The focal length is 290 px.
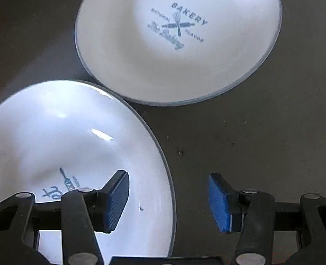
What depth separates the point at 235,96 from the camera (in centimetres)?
22.2

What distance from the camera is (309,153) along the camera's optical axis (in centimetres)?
19.9

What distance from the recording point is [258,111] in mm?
215

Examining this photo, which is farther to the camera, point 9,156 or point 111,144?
point 9,156

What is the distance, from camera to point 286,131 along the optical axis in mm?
207

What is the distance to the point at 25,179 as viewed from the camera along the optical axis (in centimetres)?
24.0

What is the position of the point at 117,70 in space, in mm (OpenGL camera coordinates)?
(-38, 50, -229)

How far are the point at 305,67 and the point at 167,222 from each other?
0.165m

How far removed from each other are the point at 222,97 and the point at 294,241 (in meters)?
0.125

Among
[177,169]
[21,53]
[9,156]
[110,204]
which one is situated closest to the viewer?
[110,204]

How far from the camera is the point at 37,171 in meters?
0.239

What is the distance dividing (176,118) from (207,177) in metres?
0.052

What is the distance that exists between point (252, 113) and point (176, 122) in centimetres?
6.2

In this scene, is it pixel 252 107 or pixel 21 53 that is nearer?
pixel 252 107

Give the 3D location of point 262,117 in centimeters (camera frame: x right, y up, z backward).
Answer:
(7.8, 1.1, -21.3)

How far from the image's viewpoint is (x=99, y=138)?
0.738ft

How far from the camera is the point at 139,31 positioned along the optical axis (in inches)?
9.78

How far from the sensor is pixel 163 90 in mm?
215

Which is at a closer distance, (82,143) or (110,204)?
(110,204)

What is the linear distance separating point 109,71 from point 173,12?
3.26 inches

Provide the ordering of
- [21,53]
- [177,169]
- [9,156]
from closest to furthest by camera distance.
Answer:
[177,169] < [9,156] < [21,53]

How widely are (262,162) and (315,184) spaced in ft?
0.152

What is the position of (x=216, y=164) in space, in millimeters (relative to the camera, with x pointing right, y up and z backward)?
(40, -24, -213)
